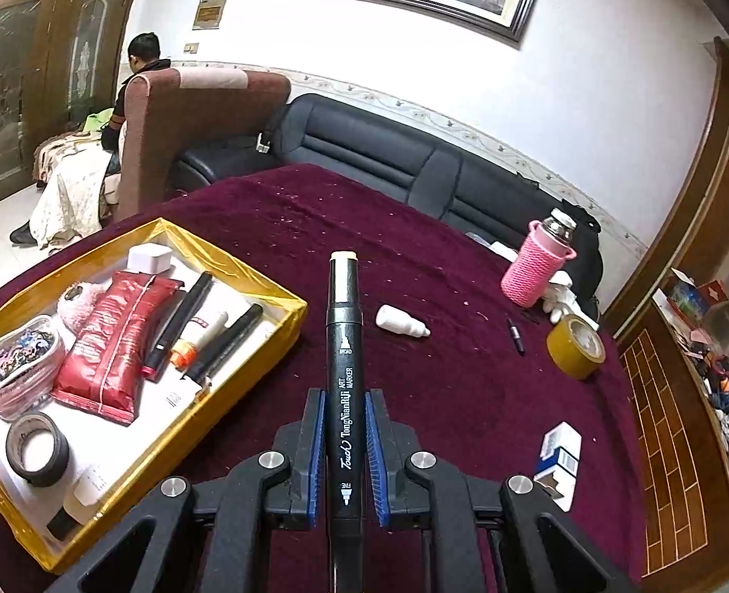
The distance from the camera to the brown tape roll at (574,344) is 16.9 inches.
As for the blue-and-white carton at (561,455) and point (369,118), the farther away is point (369,118).
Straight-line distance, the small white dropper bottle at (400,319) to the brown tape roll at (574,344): 12.0 inches.
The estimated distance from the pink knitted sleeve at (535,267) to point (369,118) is 51.3 inches.
